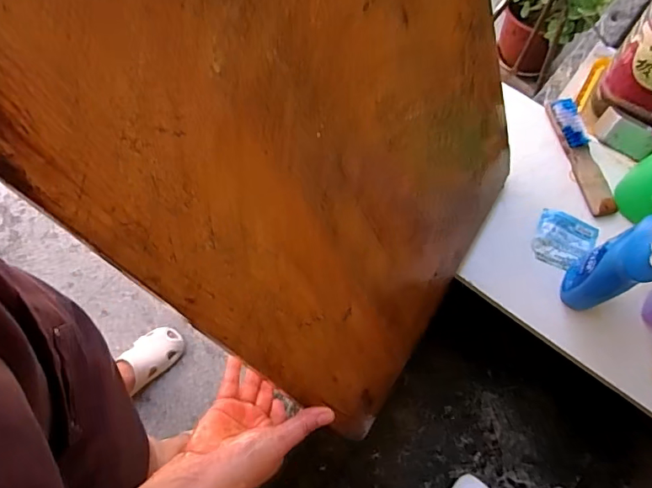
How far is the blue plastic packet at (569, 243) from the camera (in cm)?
69.7
